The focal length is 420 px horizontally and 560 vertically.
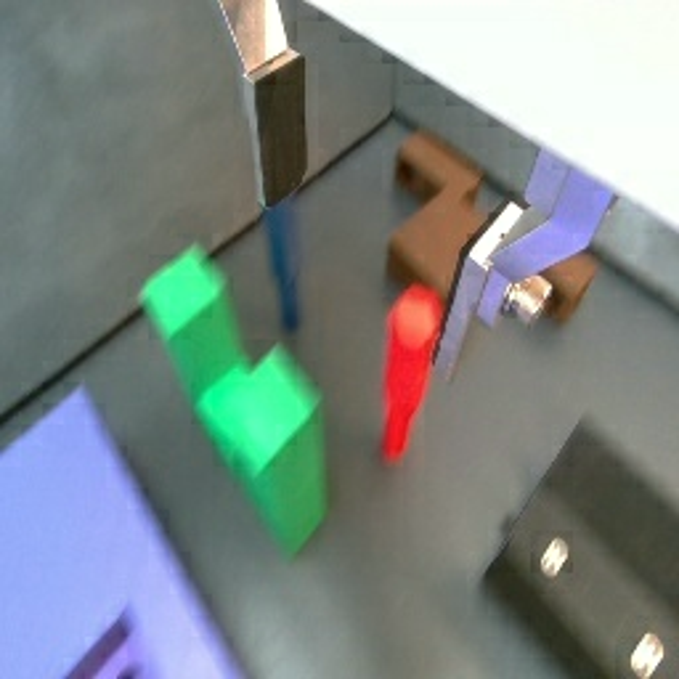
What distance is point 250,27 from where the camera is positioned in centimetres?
13.9

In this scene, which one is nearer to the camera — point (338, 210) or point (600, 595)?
point (600, 595)

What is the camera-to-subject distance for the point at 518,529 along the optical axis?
0.242m

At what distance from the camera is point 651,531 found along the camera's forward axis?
0.221 m

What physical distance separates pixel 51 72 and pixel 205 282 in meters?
0.197

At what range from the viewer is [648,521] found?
22.1 cm

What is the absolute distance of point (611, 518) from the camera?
0.231 metres

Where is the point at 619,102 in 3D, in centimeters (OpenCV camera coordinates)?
(4.2, -2.6, 6.0)

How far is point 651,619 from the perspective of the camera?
0.218 meters

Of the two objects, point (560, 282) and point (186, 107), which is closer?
point (560, 282)

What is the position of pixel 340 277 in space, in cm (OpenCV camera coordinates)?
(0.8, -4.1, 34.6)

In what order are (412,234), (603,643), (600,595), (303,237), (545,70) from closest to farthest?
(545,70)
(603,643)
(600,595)
(412,234)
(303,237)

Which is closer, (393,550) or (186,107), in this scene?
(393,550)

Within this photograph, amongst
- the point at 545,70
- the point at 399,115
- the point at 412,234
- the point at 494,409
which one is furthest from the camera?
the point at 399,115

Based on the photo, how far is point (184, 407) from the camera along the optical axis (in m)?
0.291

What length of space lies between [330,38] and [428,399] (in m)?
0.261

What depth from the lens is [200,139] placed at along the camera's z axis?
13.50 inches

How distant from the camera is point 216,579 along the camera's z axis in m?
0.238

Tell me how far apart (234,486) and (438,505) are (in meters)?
0.128

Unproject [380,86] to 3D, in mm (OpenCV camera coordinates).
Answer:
(51, -200, 430)

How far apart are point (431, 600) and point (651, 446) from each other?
6.67 inches

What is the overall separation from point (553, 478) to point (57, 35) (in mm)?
398

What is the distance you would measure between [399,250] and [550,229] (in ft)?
0.759
